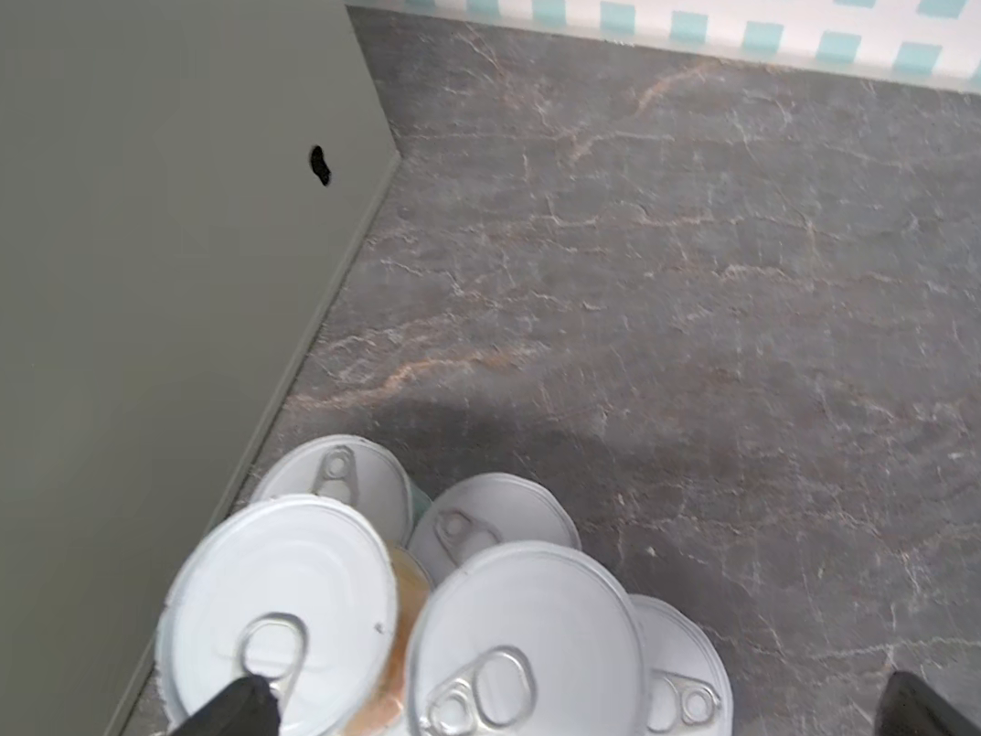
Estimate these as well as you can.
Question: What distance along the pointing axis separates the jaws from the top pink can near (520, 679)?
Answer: 0.064 m.

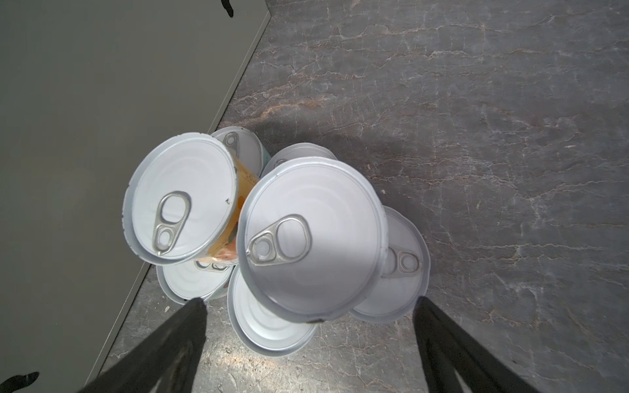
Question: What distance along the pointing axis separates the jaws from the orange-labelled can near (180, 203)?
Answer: 0.050 m.

